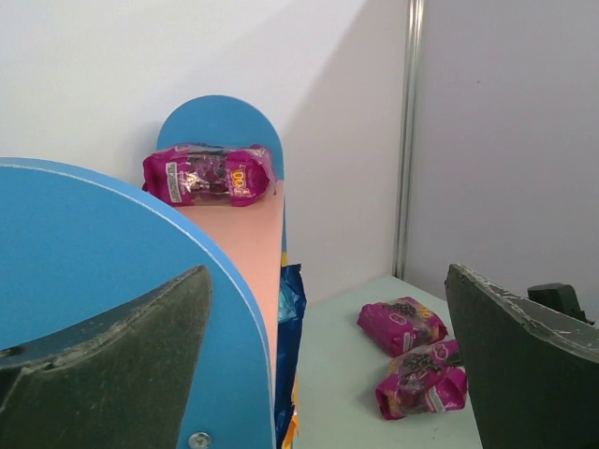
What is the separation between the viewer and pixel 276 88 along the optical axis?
2.746 ft

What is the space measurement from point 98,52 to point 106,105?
0.256ft

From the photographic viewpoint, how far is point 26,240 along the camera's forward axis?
16.3 centimetres

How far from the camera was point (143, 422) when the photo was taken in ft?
0.325

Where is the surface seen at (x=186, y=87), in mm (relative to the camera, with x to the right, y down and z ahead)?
(-199, -244, 735)

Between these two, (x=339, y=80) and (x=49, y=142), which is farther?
(x=339, y=80)

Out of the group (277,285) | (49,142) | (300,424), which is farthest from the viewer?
(300,424)

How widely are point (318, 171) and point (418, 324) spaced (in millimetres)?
417

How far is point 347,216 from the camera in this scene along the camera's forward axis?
105.4 cm

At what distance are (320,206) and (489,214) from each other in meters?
0.411

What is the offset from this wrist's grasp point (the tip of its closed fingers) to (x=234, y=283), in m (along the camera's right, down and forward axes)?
(-0.038, 0.007, 0.025)

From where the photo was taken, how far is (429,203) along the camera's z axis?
1.089 meters

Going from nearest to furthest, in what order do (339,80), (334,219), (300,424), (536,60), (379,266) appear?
(300,424), (536,60), (339,80), (334,219), (379,266)

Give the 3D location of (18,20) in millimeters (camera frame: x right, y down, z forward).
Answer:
(-384, -280, 582)

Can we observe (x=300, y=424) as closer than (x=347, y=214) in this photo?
Yes

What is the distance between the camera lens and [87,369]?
7.7 centimetres

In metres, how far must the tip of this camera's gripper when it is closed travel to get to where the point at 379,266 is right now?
1.066

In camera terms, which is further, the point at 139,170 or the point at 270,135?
the point at 139,170

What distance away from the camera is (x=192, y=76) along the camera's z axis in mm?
733

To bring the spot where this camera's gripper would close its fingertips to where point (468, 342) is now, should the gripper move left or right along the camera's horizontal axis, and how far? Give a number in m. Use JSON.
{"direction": "right", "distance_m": 0.042}

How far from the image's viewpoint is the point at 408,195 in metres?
1.141

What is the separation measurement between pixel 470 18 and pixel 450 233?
522mm

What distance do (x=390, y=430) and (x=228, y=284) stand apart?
62.7cm

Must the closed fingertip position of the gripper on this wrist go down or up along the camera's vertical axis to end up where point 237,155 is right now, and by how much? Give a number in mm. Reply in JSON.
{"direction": "up", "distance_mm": 107}

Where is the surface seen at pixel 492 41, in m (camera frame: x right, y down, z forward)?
(0.427, -0.404, 0.851)

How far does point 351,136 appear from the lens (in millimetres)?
989

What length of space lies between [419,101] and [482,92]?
183mm
